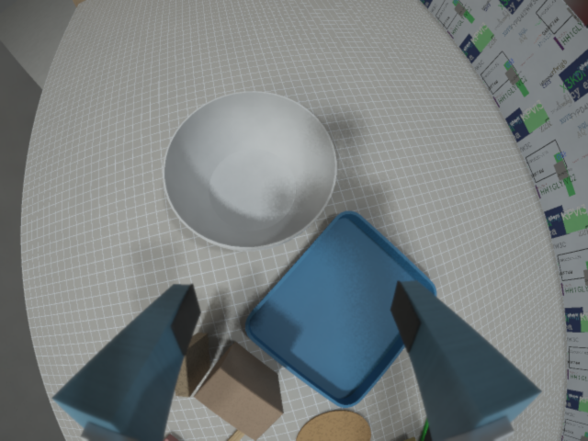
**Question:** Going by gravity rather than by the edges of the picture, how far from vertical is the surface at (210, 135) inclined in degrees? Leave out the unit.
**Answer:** 25

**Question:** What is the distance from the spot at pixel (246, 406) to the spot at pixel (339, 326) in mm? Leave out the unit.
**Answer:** 145

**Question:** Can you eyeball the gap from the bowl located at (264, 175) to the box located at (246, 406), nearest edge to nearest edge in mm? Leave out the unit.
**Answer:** 92

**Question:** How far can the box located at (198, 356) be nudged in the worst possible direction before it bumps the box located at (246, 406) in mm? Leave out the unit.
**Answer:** 7

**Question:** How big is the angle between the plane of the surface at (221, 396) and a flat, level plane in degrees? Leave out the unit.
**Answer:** 0

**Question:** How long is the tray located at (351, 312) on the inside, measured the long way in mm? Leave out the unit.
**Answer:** 170

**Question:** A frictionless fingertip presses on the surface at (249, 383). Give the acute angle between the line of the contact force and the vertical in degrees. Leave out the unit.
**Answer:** 89

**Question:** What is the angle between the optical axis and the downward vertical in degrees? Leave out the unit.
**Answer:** 15

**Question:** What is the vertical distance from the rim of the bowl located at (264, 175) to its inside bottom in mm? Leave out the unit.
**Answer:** 72

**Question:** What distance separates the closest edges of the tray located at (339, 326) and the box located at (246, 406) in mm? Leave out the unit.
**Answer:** 15

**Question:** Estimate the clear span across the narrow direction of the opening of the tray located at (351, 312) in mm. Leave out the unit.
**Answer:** 150

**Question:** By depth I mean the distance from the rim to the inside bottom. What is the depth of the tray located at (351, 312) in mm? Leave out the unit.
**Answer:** 20

